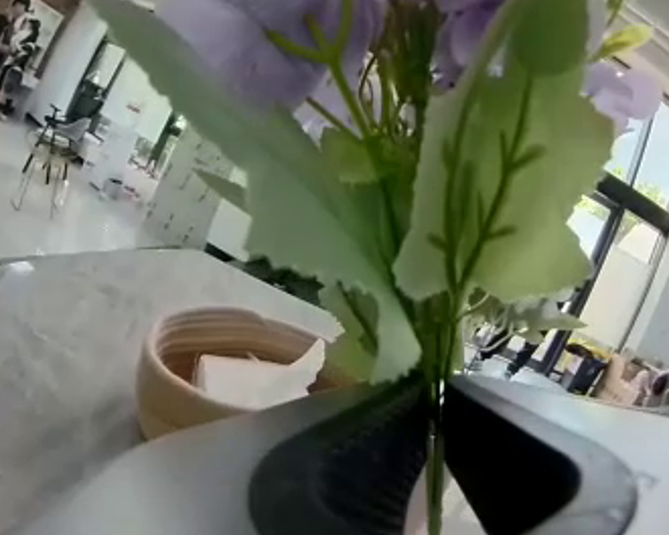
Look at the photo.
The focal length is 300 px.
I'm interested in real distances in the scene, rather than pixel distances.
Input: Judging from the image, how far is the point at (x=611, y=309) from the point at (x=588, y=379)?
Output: 100 cm
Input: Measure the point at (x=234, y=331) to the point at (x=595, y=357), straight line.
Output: 409 cm
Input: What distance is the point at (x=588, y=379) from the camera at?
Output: 281 cm
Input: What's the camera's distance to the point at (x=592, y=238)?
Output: 297 cm
